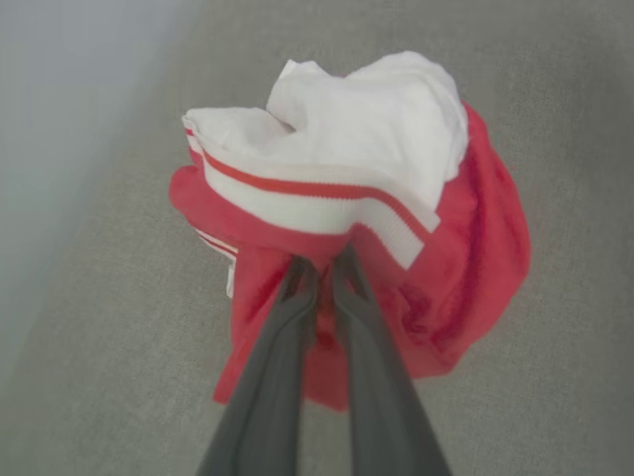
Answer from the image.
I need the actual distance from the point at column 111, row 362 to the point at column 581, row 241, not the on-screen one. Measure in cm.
39
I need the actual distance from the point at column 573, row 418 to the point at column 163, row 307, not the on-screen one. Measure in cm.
32
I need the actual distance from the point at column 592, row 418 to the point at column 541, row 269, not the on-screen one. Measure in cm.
11
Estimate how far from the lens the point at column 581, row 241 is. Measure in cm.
24
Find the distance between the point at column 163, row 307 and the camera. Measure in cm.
28
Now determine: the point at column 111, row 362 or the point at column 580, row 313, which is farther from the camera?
point at column 111, row 362
